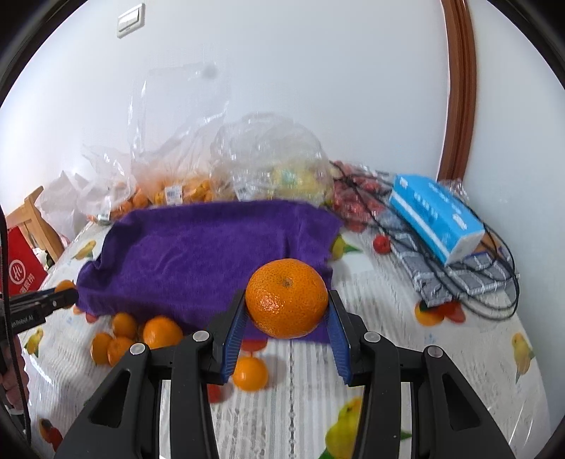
[request] Distance from camera to the spot at (216,109): does it exceed 40 centimeters?
[reply] No
[request] Please determine how far apart the spot at (333,379) and the spot at (184,109) are. Report lengths in centimetres.
[reply] 42.2 centimeters
[request] How far apart are the spot at (216,109) and the spot at (234,105) in real space, point to point, in centimetres?
[reply] 15.8 centimeters
[request] camera to the spot at (142,106) distance pls
Report lengths in centimetres.
[reply] 22.1 centimeters
[request] Identify the one closer to the camera: the spot at (192,305) or the spot at (333,379).
[reply] The spot at (333,379)
[request] Can you tell how far the spot at (184,109) is from the camera, in centimetres?
[reply] 28.5 centimeters
